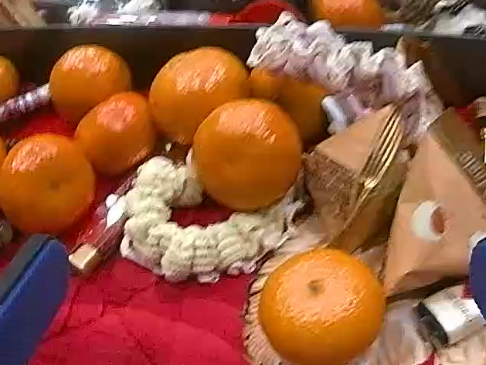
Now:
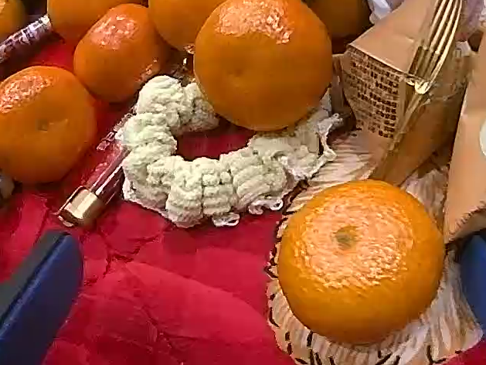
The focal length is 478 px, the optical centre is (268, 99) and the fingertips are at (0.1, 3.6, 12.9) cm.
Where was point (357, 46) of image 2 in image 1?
[321, 149]
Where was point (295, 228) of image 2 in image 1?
[275, 280]
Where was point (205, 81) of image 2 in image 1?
[203, 167]
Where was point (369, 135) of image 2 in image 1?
[324, 218]
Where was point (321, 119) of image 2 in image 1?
[288, 204]
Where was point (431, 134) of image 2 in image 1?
[373, 219]
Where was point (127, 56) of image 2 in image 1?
[128, 137]
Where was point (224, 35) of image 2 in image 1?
[223, 133]
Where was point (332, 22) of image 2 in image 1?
[302, 128]
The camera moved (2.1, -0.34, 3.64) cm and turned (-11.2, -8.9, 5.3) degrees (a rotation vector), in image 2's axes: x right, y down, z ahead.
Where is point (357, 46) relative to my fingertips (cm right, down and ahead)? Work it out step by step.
Match in image 1: (321, 149)
Lens distortion: small
Without the rotation = (321, 149) rotated by (11.2, 8.9, -5.3) degrees = (398, 46)
Parallax in x = 398 − 357 = 41 px
Pixels from centre = 398 − 268 = 130 px
Depth = (focal length × move right − pixels from centre × move ahead) / parallax = (478 × 2.1 − 130 × 3.64) / 41 = (1003.8 − 473.2) / 41 = 530.6 / 41 = 12.9 cm
Right of the camera = (x − centre x) × depth / focal length = (357 − 268) × 12.9 / 478 = 2.4 cm
Down from the camera = (y − centre y) × depth / focal length = (46 − 99) × 12.9 / 478 = -1.4 cm
From the fingertips = (right, down, depth) − fingertips = (2.4, -1.4, 12.9) − (0.1, 3.6, 12.9) = (2.3, -5.0, 0.0) cm
Would the fingertips close on that exact spot? no
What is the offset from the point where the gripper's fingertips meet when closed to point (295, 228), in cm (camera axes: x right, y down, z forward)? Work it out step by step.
Match in image 1: (275, 280)
Lens distortion: small
Without the rotation = (275, 280) rotated by (11.2, 8.9, -5.3) degrees = (360, 177)
Parallax in x = 360 − 295 = 65 px
Pixels from centre = 360 − 268 = 92 px
Depth = (focal length × move right − pixels from centre × move ahead) / parallax = (478 × 2.1 − 92 × 3.64) / 65 = (1003.8 − 334.88) / 65 = 668.92 / 65 = 10.3 cm
Right of the camera = (x − centre x) × depth / focal length = (295 − 268) × 10.3 / 478 = 0.6 cm
Down from the camera = (y − centre y) × depth / focal length = (228 − 99) × 10.3 / 478 = 2.8 cm
From the fingertips = (right, down, depth) − fingertips = (0.6, 2.8, 10.3) − (0.1, 3.6, 12.9) = (0.5, -0.8, -2.6) cm
Would the fingertips close on that exact spot? maybe
